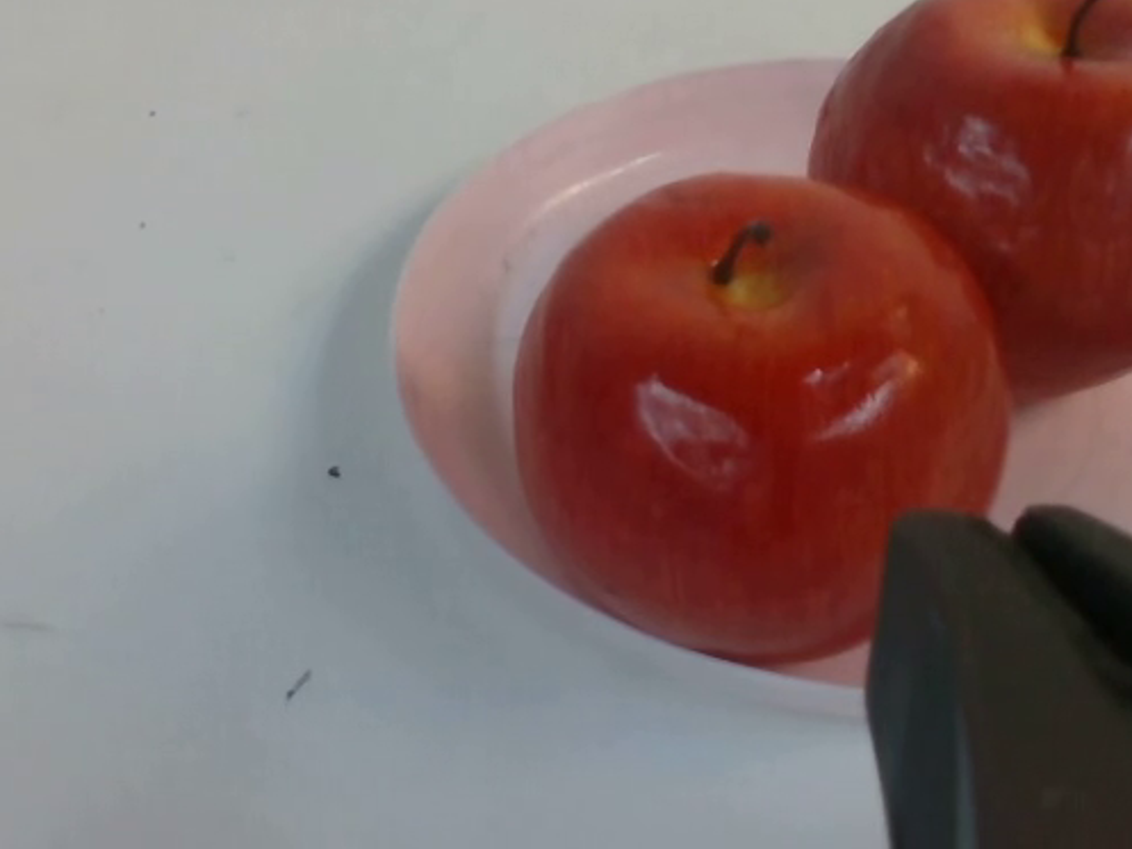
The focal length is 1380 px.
(1) Does the apple at pixel 759,360 stretch wider than 6 inches?
Solution: nope
(2) Is the pink plate at pixel 1110,451 or the apple at pixel 759,360 the nearer one?
Solution: apple
